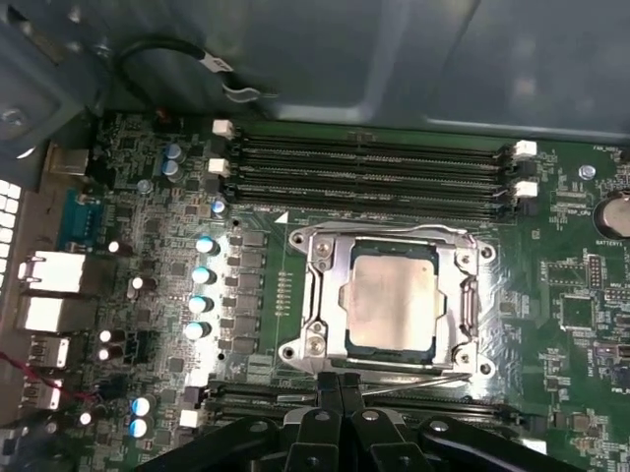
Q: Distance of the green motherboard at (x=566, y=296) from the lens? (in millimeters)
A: 191 mm.
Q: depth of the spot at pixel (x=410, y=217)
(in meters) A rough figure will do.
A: 0.20 m.
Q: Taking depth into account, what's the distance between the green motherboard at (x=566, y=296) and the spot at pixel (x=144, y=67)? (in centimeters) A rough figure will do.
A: 22 cm.
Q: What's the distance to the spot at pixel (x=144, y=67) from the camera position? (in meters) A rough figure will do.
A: 0.17 m.
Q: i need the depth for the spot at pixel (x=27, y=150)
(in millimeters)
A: 159 mm.
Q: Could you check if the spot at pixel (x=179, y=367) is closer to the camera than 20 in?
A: Yes.
